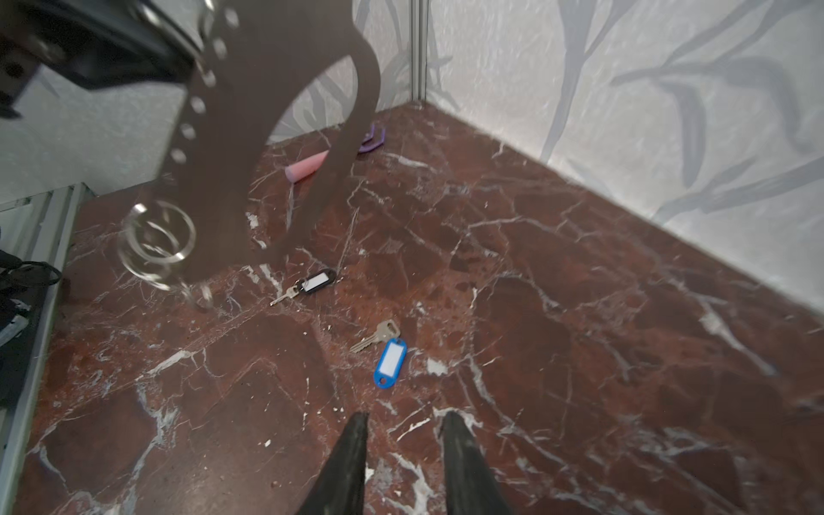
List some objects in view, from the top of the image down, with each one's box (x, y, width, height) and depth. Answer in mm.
1. pink and purple tool: [285, 124, 100, 60]; 493 mm
2. key with blue tag: [374, 338, 33, 50]; 279 mm

